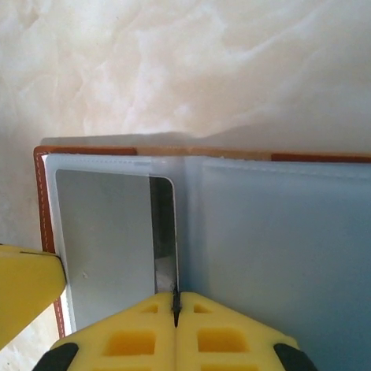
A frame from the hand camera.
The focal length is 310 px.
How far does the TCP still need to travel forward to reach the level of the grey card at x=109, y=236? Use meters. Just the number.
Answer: 0.021
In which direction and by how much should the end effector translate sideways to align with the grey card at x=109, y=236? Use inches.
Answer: 0.9 left
